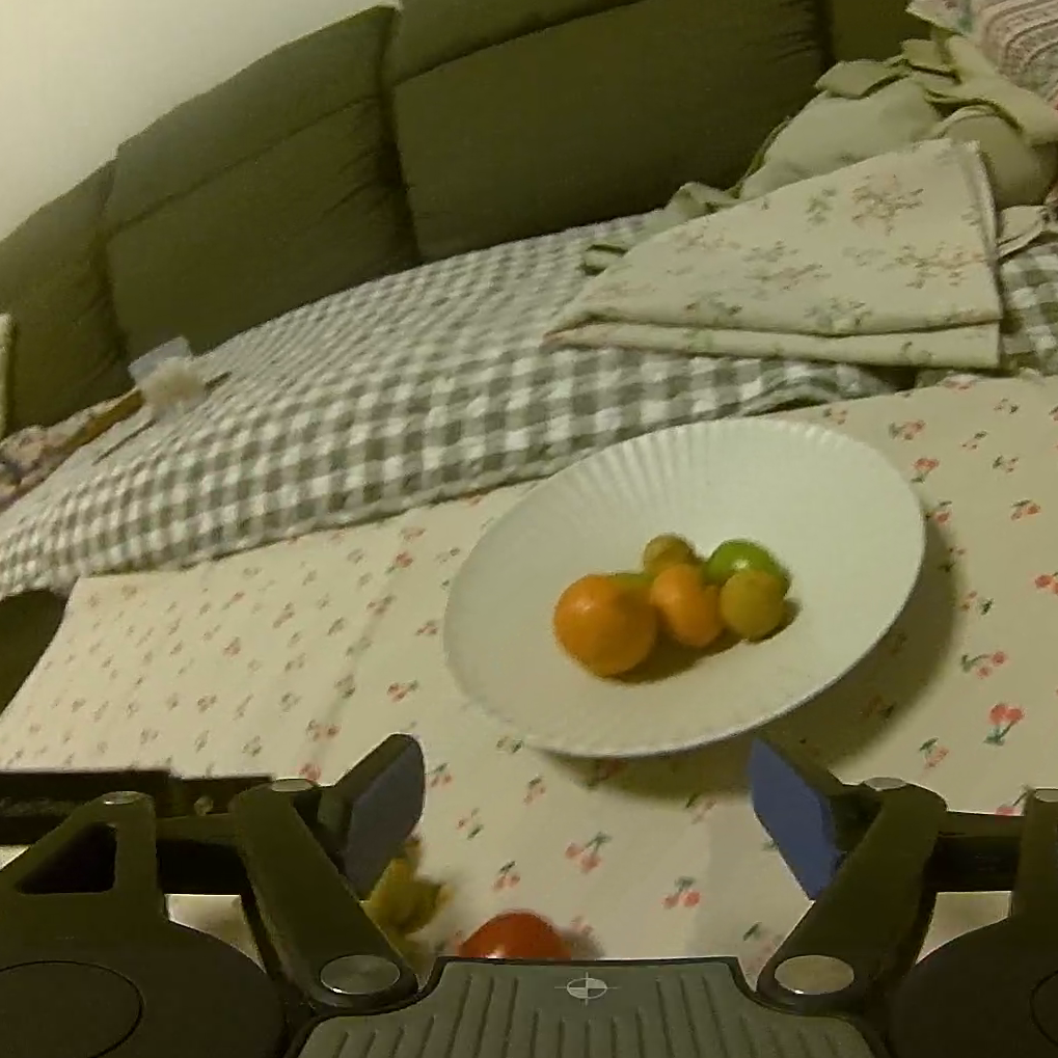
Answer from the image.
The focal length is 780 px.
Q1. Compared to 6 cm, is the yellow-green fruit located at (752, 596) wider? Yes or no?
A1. No

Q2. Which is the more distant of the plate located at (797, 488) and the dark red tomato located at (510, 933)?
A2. I think the plate.

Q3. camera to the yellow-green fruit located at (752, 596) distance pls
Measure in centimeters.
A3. I'd say 30.6 cm.

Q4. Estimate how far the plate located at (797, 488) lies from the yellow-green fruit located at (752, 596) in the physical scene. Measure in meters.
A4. roughly 0.079 m

